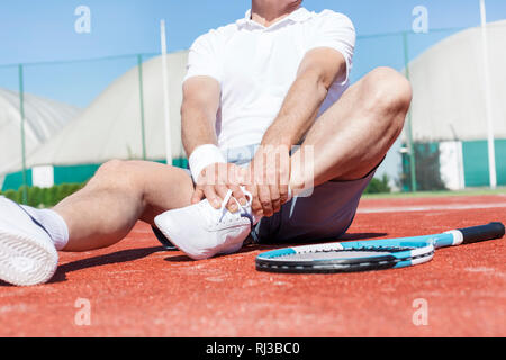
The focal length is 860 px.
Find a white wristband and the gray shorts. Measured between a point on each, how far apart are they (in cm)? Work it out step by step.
White wristband: at (204, 159), depth ~ 195.1 cm
Gray shorts: at (307, 210), depth ~ 213.6 cm
Gap across the image ~ 27.5 cm
Depth gap = 213.6 - 195.1 = 18.5 cm
Distance = sqrt(gap across the image**2 + depth gap**2) = sqrt(27.5**2 + 18.5**2) = 33.1 cm
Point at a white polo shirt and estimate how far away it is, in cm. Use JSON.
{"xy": [265, 66], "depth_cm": 221.8}
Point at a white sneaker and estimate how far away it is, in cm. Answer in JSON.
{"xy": [207, 227], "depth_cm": 187.7}
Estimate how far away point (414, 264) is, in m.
1.773
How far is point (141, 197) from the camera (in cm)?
197.7
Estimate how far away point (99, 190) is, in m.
1.943
